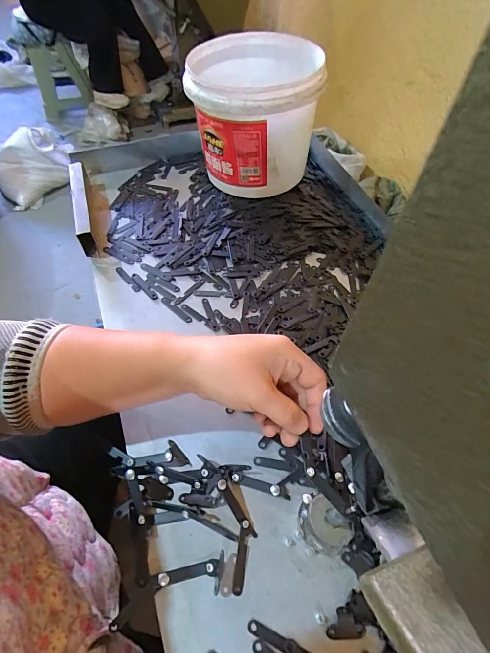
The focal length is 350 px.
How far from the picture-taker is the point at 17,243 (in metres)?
1.665

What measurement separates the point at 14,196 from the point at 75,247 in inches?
17.20

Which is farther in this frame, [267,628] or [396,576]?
[267,628]

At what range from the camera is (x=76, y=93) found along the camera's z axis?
2.285 m

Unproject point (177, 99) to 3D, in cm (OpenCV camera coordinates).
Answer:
(-39.1, -131.7, 203.8)

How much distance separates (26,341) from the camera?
277 mm

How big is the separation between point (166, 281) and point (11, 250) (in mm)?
1570

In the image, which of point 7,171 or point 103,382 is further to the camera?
point 7,171

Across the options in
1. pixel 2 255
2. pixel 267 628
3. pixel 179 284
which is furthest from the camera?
pixel 2 255

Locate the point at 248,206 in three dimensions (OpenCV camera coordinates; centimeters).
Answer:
(0.5, -18.3, 53.8)

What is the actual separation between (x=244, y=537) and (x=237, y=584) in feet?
0.106

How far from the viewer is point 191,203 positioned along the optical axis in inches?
21.44

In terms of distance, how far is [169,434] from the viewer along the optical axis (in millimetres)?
343

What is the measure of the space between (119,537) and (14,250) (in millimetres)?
1574

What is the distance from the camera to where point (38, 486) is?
39.9 centimetres

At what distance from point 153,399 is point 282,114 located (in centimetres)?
37.7

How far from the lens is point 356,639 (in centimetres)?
26.0

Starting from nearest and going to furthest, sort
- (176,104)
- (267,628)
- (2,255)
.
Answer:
1. (267,628)
2. (2,255)
3. (176,104)

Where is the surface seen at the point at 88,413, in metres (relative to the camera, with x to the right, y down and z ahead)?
(-0.133, 0.074, 0.297)

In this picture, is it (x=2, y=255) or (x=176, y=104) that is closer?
(x=2, y=255)

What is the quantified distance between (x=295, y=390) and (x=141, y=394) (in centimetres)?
12.7

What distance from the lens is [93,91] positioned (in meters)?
2.104

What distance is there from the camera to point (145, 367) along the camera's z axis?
0.274 m
